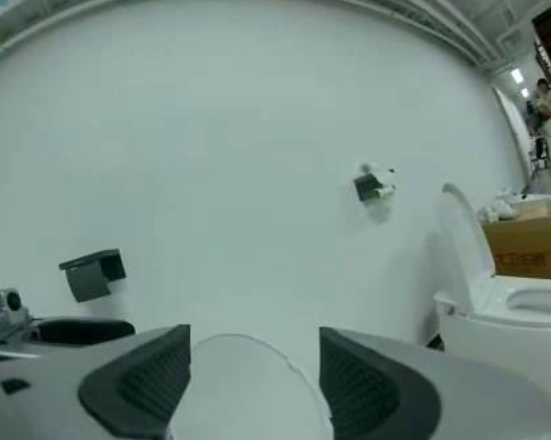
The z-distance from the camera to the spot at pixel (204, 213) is 65.6 cm.
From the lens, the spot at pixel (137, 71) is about 63.0 cm away.
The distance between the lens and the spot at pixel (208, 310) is 61.9 cm.
